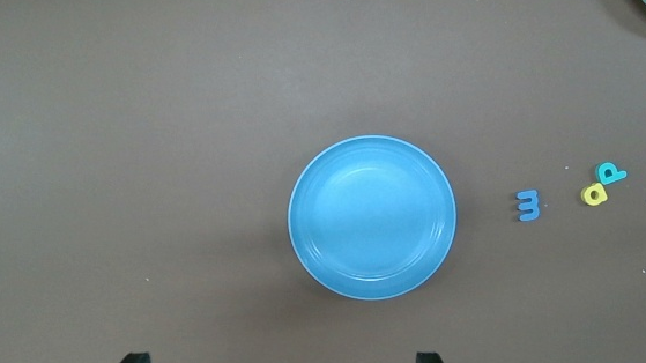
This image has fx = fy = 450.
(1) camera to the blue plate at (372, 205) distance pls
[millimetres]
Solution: 543 mm from the camera.
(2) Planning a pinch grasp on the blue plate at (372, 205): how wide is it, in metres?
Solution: The blue plate at (372, 205): about 0.198 m.
